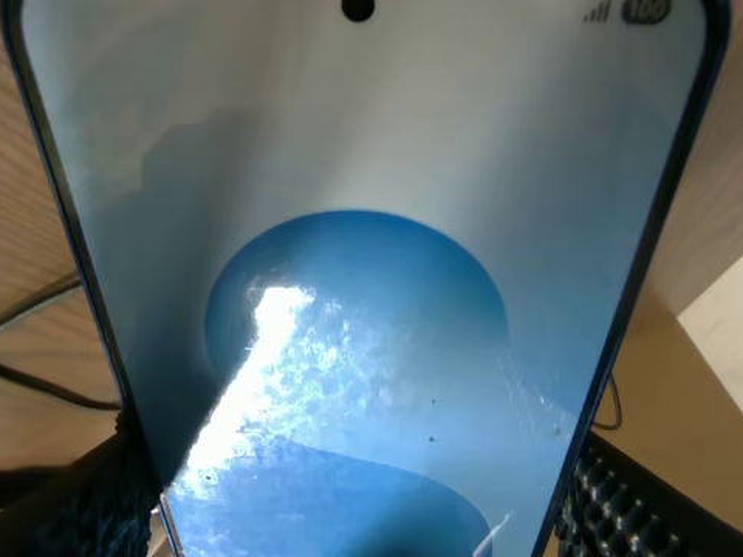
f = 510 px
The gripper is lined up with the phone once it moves 2mm to the right and 56mm up.
